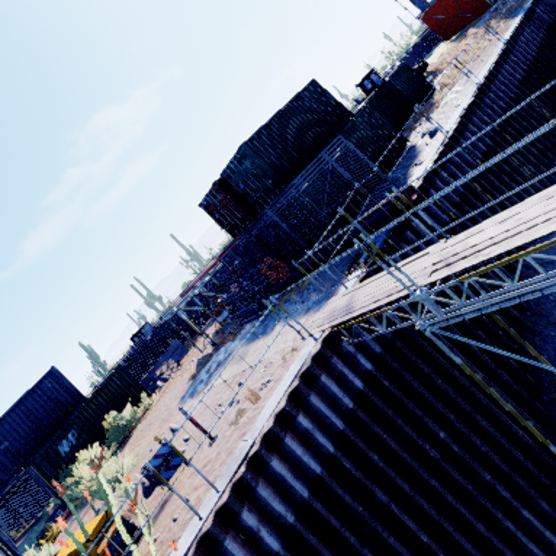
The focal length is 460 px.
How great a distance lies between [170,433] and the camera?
1618cm

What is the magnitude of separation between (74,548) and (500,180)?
15475 mm

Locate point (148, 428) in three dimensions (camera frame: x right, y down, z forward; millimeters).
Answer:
(-5766, 6417, 20879)

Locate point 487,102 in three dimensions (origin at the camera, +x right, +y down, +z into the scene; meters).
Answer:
(7.55, -6.55, 17.44)

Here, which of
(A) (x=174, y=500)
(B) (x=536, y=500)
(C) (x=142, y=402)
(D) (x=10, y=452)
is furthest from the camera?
(C) (x=142, y=402)

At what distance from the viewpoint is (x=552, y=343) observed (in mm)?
13557

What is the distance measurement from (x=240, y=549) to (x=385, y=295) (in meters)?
5.15

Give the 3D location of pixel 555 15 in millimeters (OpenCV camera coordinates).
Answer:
(13508, -13065, 23200)

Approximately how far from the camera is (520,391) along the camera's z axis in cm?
1297

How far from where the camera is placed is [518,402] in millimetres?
12997

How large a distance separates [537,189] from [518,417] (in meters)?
10.2

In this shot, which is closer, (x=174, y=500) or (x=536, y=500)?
(x=174, y=500)

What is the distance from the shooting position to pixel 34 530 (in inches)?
904

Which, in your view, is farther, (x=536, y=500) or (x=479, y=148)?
(x=479, y=148)

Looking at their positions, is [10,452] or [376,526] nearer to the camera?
[376,526]

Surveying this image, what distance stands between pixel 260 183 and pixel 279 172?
106cm

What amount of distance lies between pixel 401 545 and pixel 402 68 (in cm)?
2313

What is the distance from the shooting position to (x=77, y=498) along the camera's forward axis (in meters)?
20.3

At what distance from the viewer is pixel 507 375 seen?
43.2ft

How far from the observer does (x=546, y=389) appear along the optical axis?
13.3 metres

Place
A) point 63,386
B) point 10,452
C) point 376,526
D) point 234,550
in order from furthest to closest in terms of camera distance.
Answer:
point 63,386 > point 10,452 > point 376,526 > point 234,550

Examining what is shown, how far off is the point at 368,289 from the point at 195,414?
7.68 meters

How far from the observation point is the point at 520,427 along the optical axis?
12749 millimetres
